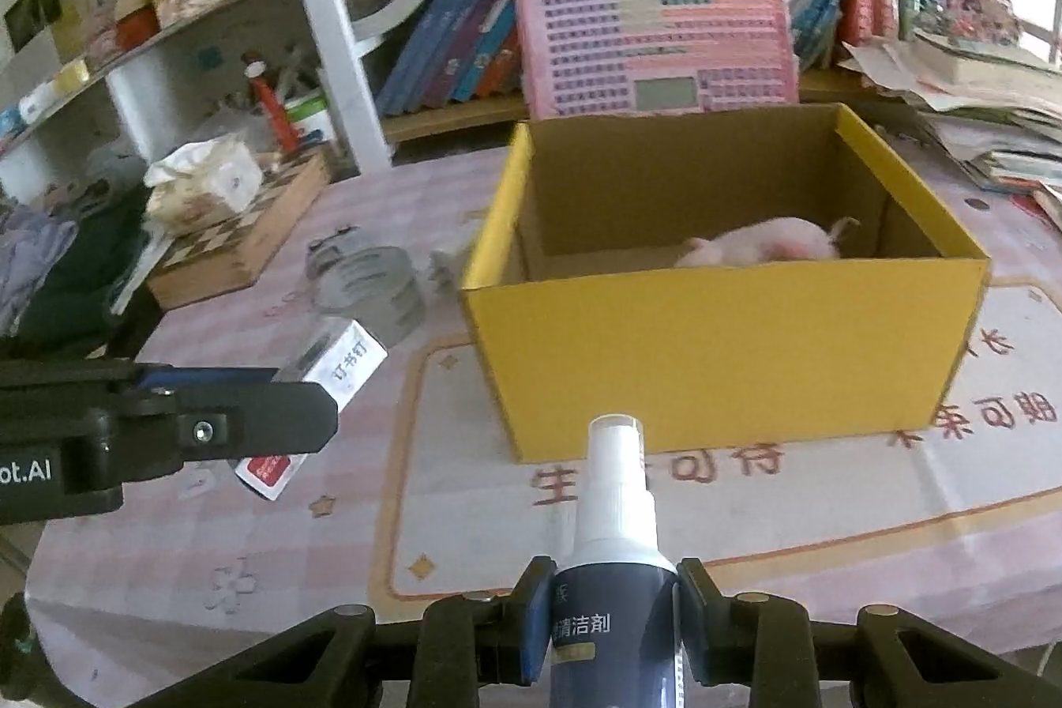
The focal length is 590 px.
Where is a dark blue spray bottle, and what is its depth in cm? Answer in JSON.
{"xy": [614, 617], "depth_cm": 11.6}
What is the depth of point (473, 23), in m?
0.606
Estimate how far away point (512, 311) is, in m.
0.246
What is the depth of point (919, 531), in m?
0.273
